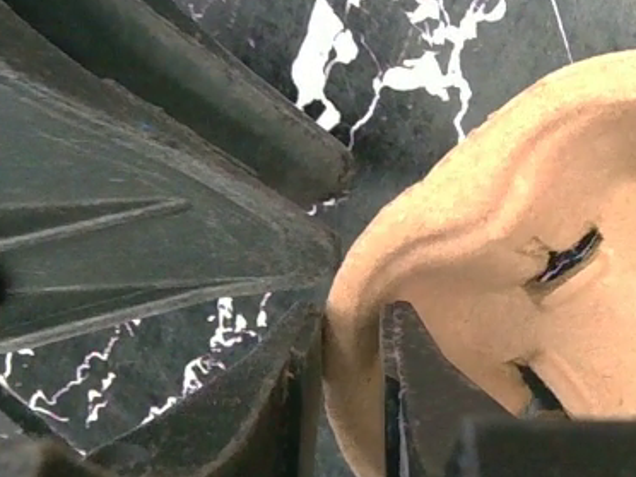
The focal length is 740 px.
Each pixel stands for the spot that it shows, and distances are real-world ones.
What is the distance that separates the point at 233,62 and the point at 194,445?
0.114m

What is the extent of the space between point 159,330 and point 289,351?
15.6 cm

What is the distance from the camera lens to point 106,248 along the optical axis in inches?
6.06

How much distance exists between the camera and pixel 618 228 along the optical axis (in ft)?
0.525

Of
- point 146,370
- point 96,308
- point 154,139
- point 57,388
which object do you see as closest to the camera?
point 154,139

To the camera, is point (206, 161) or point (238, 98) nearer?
point (206, 161)

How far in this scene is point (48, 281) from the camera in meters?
0.159

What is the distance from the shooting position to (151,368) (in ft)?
0.873

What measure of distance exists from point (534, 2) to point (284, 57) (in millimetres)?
74

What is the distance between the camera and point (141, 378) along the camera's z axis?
269 mm

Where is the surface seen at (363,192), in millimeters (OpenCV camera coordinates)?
(13, -13, 213)

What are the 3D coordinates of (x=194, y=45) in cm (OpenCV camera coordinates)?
(-2.7, -4.3, 16.8)

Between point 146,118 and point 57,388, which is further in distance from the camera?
point 57,388

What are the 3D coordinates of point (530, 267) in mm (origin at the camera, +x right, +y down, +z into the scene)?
(47, 6, 160)

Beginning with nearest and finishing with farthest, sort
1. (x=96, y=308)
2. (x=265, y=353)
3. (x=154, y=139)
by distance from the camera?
1. (x=265, y=353)
2. (x=154, y=139)
3. (x=96, y=308)

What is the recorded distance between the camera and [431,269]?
14.3 cm

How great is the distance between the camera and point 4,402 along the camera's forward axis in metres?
0.311

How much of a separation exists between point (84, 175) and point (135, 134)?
1.6cm

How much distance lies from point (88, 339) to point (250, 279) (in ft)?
0.467

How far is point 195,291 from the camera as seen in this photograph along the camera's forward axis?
0.519ft

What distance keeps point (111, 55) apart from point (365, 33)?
6.9 cm

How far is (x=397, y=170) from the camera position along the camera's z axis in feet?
0.676

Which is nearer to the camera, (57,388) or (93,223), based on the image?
(93,223)
